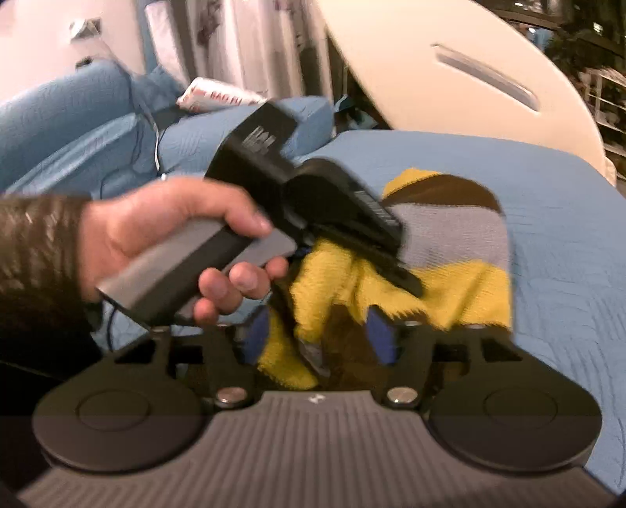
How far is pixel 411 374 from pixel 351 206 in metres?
0.124

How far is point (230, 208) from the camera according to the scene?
0.173 m

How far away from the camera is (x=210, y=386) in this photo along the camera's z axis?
6.0cm

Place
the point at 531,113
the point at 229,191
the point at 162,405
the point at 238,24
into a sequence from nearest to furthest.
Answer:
the point at 162,405
the point at 229,191
the point at 531,113
the point at 238,24

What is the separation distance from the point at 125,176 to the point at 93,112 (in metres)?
0.268

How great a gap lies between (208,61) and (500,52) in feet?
4.551

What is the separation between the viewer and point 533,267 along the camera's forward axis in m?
0.279

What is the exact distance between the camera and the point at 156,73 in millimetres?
949

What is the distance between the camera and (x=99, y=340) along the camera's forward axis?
251 mm

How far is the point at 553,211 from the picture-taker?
1.177 feet

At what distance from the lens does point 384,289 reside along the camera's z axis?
19.1cm

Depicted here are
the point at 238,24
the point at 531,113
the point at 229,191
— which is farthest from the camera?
the point at 238,24

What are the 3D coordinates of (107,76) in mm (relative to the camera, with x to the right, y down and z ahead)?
(-733, -596, 687)

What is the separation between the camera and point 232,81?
130.0 cm

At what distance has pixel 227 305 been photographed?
0.168m

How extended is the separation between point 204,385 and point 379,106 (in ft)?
3.084

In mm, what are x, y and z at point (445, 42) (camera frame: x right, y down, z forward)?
(362, -582, 618)

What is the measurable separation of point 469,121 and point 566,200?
0.452 meters

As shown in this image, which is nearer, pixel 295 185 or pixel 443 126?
pixel 295 185

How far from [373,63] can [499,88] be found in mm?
388

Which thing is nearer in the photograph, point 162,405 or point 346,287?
point 162,405

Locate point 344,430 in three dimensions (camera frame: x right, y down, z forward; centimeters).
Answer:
(0.5, 3.5, 4.7)
